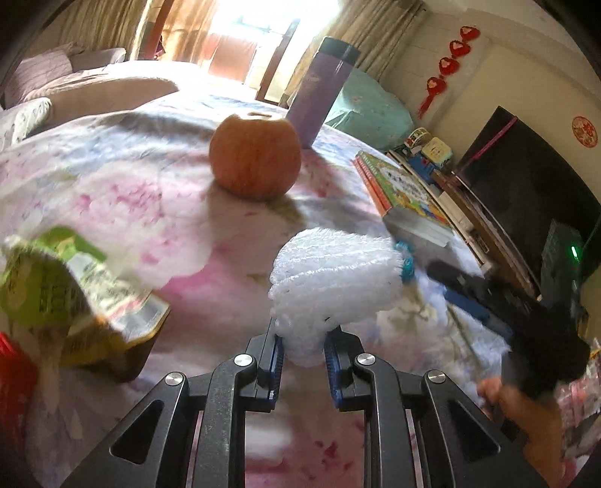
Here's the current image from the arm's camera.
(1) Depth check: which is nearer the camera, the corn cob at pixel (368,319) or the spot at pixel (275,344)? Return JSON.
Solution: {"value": null}
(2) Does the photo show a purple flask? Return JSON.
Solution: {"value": true}
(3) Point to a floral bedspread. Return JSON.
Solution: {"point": [150, 210]}
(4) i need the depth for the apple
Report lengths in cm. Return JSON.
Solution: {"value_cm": 17.2}
